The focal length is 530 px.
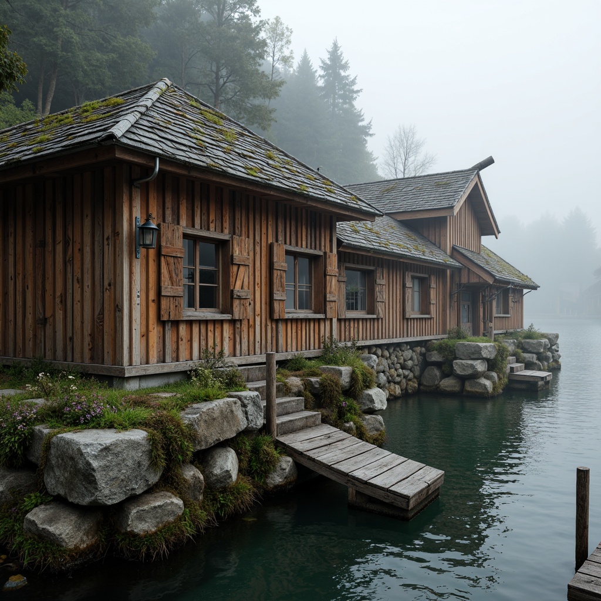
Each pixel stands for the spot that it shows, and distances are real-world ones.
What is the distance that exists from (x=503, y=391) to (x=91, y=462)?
1542 cm

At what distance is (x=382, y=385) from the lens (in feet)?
48.8

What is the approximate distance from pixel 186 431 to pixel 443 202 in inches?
606

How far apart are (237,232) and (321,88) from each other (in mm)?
51159

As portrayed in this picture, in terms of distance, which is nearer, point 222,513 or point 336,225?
point 222,513

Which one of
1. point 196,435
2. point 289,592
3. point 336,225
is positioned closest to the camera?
point 289,592

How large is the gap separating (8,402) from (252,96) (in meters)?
28.8

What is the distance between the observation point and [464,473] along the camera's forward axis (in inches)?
335

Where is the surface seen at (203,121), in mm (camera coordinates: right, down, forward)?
(-1729, -3200, 9539)

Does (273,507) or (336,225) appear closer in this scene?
(273,507)

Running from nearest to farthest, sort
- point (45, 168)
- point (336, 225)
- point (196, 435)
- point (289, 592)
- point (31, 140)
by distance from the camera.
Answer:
point (289, 592)
point (196, 435)
point (45, 168)
point (31, 140)
point (336, 225)

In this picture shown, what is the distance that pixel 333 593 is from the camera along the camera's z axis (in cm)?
482

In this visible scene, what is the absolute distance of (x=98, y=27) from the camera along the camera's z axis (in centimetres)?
2662

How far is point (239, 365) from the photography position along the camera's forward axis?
8859 mm

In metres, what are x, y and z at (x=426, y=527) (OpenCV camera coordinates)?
(1.51, 2.70, 6.35)

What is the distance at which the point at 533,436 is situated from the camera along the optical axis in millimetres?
11016

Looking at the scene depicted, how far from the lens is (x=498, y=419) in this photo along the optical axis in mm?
12773

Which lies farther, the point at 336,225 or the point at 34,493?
the point at 336,225

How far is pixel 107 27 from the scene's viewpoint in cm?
2678

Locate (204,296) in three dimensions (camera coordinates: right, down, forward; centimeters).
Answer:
(-151, -7, 841)

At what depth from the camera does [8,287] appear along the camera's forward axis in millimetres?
8617

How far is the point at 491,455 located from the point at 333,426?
322 cm

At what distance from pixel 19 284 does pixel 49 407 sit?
343 cm
